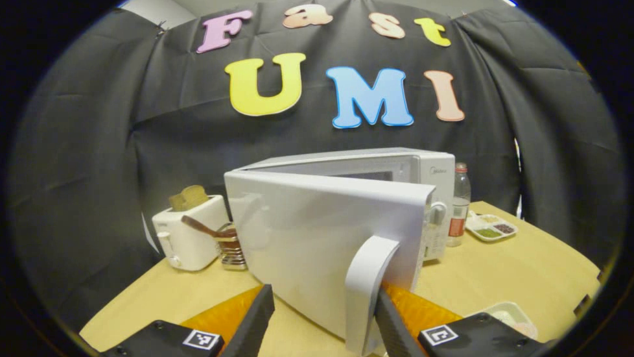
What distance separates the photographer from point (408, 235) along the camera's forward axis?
0.393ft

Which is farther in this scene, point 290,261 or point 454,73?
point 454,73

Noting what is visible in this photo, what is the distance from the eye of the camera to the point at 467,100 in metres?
0.795

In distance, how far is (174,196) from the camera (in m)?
0.485

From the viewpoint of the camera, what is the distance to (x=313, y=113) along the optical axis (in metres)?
0.806

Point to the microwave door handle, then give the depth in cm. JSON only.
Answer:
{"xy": [370, 290], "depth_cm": 10.7}

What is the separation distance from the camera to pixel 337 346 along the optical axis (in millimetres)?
210

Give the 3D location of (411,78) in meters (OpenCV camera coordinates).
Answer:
(0.441, -0.546, 0.798)

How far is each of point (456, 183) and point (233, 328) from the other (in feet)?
1.743

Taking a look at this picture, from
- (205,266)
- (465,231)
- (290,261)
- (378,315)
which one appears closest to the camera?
(378,315)

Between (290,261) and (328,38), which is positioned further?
(328,38)

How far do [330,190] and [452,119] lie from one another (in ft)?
3.196

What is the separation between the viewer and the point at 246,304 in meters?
0.099

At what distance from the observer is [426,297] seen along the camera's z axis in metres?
0.293

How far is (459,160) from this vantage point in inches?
32.29

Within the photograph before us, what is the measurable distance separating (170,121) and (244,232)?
2.439 ft

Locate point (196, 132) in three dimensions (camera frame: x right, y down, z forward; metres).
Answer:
(-0.499, -0.230, 0.741)

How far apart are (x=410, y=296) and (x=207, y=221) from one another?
54.3cm
